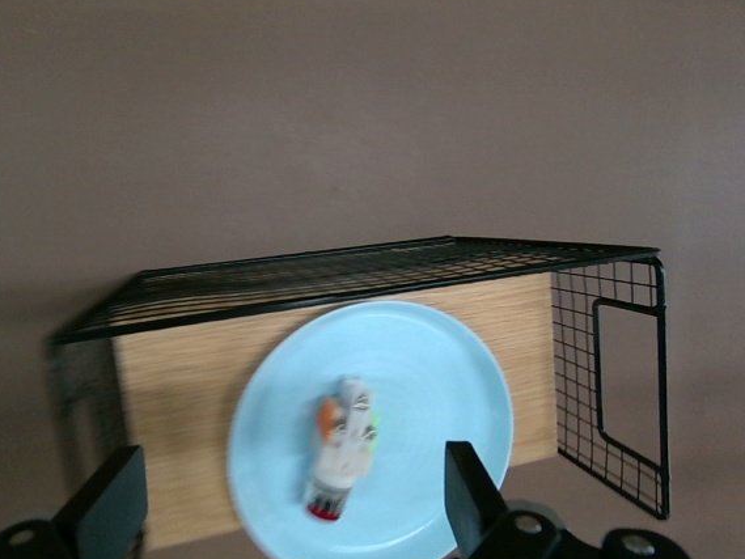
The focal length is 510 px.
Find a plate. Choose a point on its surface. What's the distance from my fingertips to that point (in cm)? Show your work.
Where the fingertips would meet: at (298, 455), depth ~ 16.4 cm
Plate: at (435, 378), depth ~ 34.2 cm
Ahead = object depth - fingertip depth = 34.2 - 16.4 = 17.8 cm
Right of the fingertips ~ 8.1 cm
Down from the fingertips ~ 1.6 cm
Total distance = sqrt(ahead**2 + right**2 + down**2) = sqrt(17.8**2 + 8.1**2 + 1.6**2) = 19.6 cm
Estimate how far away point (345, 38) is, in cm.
47.0
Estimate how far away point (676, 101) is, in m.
0.560
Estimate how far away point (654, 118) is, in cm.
55.5
